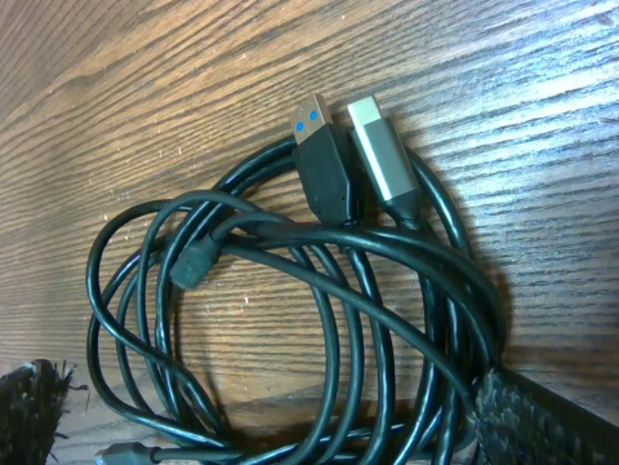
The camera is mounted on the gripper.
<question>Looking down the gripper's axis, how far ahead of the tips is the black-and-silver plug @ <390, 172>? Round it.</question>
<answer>Around 3 cm</answer>
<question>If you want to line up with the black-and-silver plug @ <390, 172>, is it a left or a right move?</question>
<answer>Right</answer>
